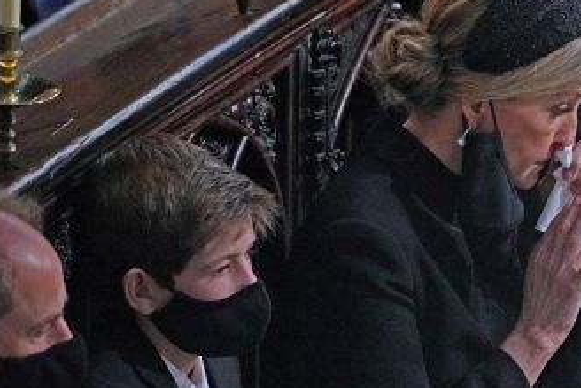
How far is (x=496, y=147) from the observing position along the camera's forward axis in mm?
10144

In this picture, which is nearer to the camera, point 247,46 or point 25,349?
point 25,349

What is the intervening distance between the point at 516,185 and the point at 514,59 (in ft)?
1.04

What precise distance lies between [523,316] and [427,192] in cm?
31

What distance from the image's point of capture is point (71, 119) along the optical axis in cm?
955

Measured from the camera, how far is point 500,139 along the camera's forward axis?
10.1m

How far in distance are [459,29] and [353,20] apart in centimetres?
73

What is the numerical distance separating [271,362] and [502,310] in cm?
48

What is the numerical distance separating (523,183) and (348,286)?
381 mm

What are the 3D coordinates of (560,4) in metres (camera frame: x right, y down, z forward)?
(0.44, -0.31, 10.07)

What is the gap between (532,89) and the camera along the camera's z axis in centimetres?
1008

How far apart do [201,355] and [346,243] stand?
0.92m

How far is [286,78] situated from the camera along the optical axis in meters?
10.4

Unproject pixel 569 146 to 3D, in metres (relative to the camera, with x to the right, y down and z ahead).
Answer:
(0.47, -0.08, 10.30)

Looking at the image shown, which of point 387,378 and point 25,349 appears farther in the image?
point 387,378

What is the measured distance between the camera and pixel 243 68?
1014 centimetres

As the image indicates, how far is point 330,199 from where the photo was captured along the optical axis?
1023 cm

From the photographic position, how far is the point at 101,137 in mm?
9334

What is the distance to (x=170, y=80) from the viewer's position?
9.72 meters

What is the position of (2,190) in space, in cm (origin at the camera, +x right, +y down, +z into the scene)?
(-40, 0, 864)

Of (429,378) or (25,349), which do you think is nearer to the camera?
(25,349)
